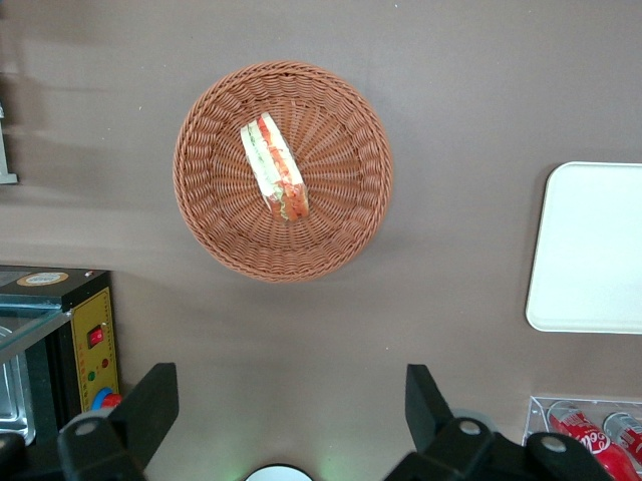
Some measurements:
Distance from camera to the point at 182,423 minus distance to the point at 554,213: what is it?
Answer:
Around 9.6 cm deeper.
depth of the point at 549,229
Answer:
Depth: 58.6 cm.
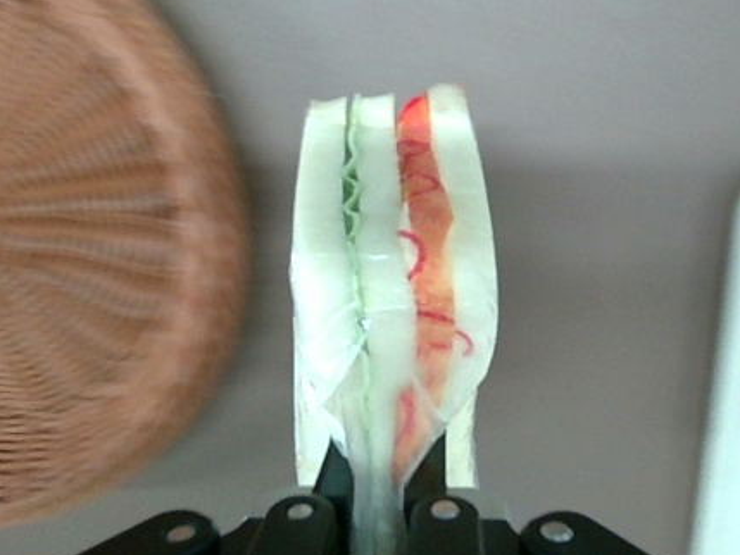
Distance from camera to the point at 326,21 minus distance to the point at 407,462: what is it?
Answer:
Around 17.3 cm deeper.
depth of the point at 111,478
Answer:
Depth: 32.6 cm.
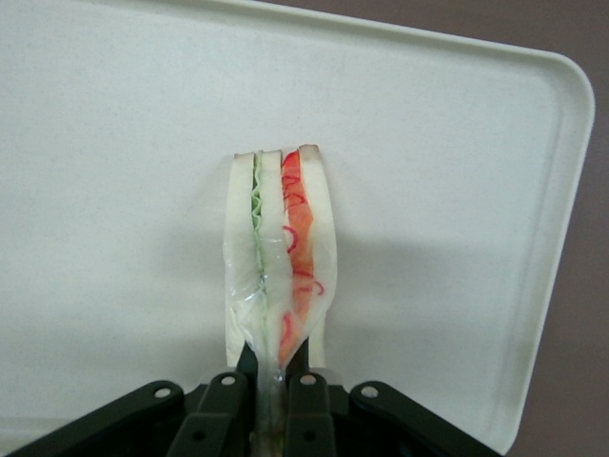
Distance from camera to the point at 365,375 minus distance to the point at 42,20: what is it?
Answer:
Around 5.0 cm deeper.
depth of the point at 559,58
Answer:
Depth: 21.0 cm.
